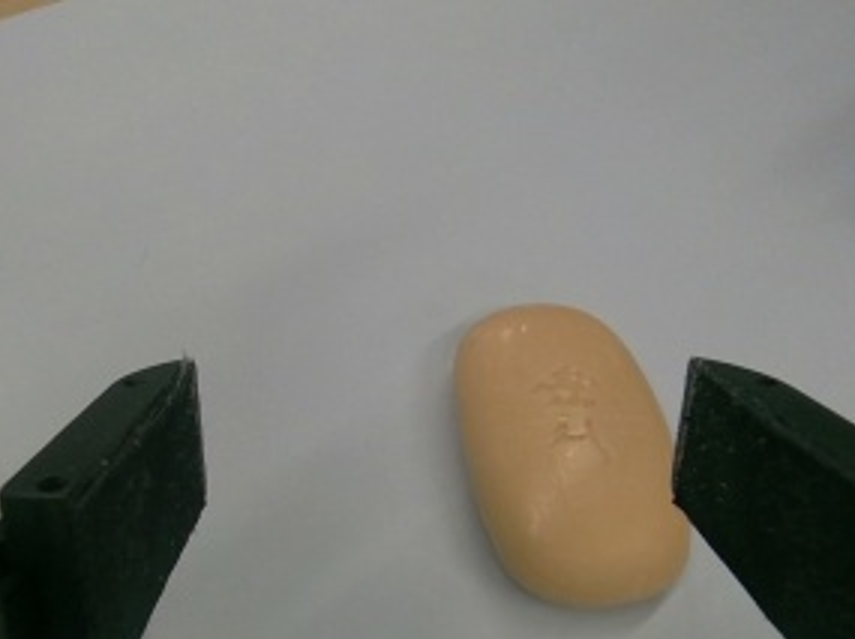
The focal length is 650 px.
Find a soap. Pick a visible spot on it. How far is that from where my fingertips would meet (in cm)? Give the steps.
Where the fingertips would meet: at (427, 403), depth ≈ 11.4 cm
Soap: at (571, 448), depth ≈ 16.9 cm
Forward = object depth - fingertip depth = 16.9 - 11.4 = 5.5 cm
Right of the fingertips ≈ 4.2 cm
Down from the fingertips ≈ 1.5 cm
Straight-line distance = √(forward² + right² + down²) = √(5.5² + 4.2² + 1.5²) = 7.1 cm
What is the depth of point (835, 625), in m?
0.069
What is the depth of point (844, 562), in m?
0.068
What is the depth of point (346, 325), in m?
0.222
